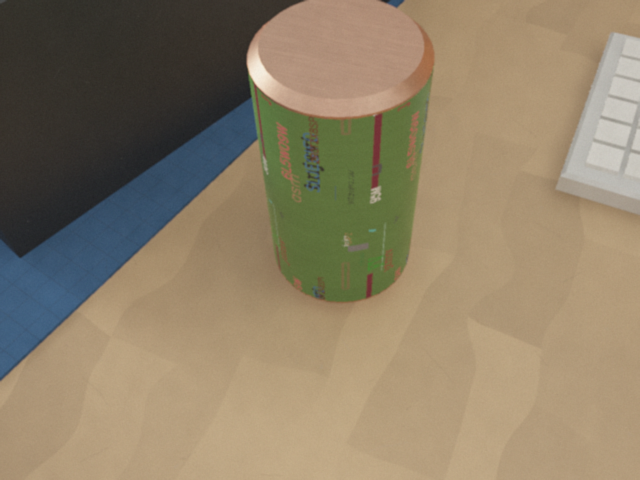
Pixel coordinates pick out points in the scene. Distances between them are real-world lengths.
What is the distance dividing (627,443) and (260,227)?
0.628ft

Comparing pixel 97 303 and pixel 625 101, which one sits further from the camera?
pixel 625 101

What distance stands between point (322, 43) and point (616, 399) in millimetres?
189

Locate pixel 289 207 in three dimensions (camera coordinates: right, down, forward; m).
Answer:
(-0.012, -0.013, 0.264)

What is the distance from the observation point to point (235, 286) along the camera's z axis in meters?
0.319

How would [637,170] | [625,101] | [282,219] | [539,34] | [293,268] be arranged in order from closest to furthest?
[282,219] → [293,268] → [637,170] → [625,101] → [539,34]

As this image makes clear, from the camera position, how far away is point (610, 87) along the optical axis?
0.372 meters

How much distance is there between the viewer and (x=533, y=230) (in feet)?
1.097

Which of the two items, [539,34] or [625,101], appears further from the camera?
[539,34]

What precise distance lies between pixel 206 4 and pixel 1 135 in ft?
0.384

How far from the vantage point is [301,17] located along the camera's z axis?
24.3cm

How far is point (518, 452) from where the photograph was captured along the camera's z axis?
26.7 centimetres

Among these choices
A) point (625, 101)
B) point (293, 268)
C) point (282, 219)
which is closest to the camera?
point (282, 219)

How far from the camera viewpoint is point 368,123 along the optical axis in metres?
0.220

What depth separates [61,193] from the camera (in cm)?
32.7

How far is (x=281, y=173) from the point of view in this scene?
9.88 inches

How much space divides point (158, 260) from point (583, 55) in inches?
11.30

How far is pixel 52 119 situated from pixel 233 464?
0.171 meters

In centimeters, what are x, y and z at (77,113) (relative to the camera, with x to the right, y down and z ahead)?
(-11.2, -5.8, 30.8)

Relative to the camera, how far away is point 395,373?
289 millimetres

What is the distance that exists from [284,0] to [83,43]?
0.126 metres

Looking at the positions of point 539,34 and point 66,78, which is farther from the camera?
point 539,34

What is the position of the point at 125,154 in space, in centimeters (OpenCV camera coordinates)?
(-10.1, -4.4, 34.5)
